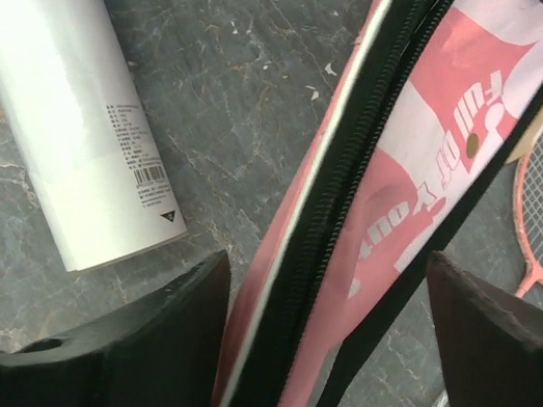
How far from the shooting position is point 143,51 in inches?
12.08

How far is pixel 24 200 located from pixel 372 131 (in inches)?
9.73

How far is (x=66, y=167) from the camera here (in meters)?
0.235

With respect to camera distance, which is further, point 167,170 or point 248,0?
point 248,0

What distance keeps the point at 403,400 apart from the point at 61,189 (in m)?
0.292

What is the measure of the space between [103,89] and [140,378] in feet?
0.634

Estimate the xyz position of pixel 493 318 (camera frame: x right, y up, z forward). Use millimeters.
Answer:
(44, -23, 83)

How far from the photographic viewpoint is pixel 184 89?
1.027 feet

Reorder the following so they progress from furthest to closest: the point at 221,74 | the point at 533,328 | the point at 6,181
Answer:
the point at 221,74 > the point at 6,181 > the point at 533,328

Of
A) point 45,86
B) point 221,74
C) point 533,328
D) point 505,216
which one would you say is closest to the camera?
point 533,328

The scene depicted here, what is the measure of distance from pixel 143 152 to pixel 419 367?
0.274 metres

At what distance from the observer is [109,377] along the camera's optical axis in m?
0.071

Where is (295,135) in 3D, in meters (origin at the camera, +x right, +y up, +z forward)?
(0.019, 0.051, 0.336)

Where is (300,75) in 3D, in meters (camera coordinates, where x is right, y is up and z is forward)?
(0.023, 0.096, 0.339)

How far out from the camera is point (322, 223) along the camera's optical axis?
0.322 ft

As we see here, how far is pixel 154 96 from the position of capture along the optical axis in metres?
0.307

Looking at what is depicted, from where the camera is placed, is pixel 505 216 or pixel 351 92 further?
pixel 505 216

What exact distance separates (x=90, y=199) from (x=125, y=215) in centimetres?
1.8

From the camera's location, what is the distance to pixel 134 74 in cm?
30.4

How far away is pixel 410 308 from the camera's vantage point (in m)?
0.358

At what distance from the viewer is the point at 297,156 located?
33.6 centimetres

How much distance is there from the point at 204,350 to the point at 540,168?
40.8cm

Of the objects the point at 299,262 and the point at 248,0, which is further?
the point at 248,0
